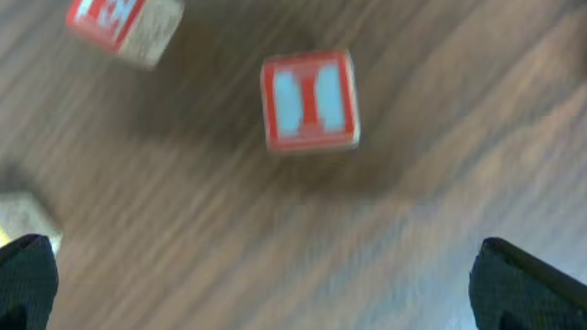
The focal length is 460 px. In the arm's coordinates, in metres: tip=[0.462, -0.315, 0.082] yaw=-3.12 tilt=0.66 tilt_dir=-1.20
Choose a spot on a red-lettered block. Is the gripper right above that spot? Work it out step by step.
Red-lettered block: pixel (309, 105)
Going straight down, the gripper lands at: (312, 219)
Offset right in the picture: about 0.005 m
Offset up in the picture: about 0.040 m
Picture right, in the arm's axes = (cos(yaw), sin(yaw)) = (cos(-3.12), sin(-3.12)) = (-1.000, -0.022)
Picture up, in the arm's axes = (-sin(yaw), cos(yaw)) = (0.022, -1.000)
Move = offset right * picture right + offset up * picture up = 0.005 * (-1.000, -0.022) + 0.040 * (0.022, -1.000) = (-0.004, -0.040) m
New position = tip + move = (0.462, -0.315) + (-0.004, -0.040) = (0.458, -0.355) m
Length of the move = sqrt((-0.004)^2 + (-0.040)^2) = 0.040 m
Lined up (within 0.02 m)? 0.040 >= 0.02, so no
